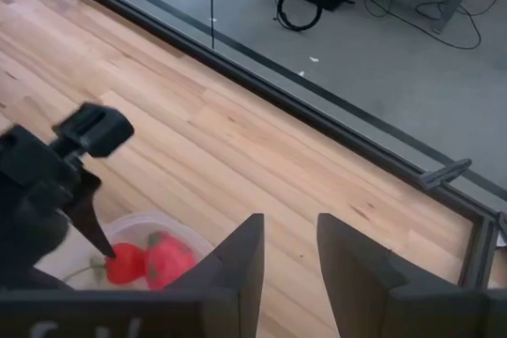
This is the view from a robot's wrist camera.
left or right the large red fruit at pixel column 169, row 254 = left
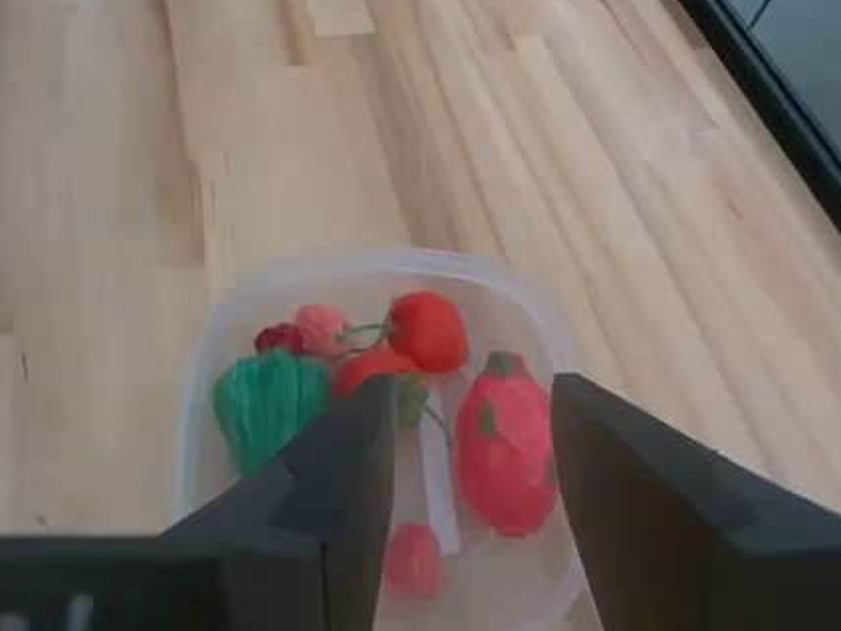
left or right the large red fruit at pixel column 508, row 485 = right
